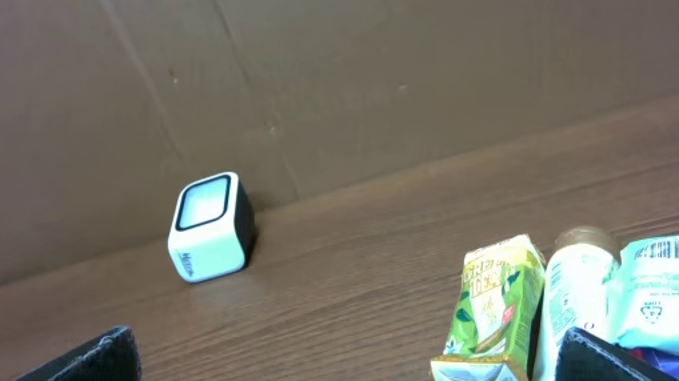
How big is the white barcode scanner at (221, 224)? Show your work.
Real size ~ 10.9 cm
Endpoints: (169, 242), (252, 214)
Size in pixels = sqrt((252 - 169)**2 + (242 - 214)**2) = 88 px
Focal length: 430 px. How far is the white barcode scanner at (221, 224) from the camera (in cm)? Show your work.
Depth = focal length * real size / size in pixels = 430 * 10.9 / 88 = 53.3 cm
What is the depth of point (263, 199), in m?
0.669
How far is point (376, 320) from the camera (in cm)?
37.2
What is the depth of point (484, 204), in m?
0.474
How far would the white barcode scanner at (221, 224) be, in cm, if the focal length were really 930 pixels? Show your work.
Depth = focal length * real size / size in pixels = 930 * 10.9 / 88 = 115.2 cm
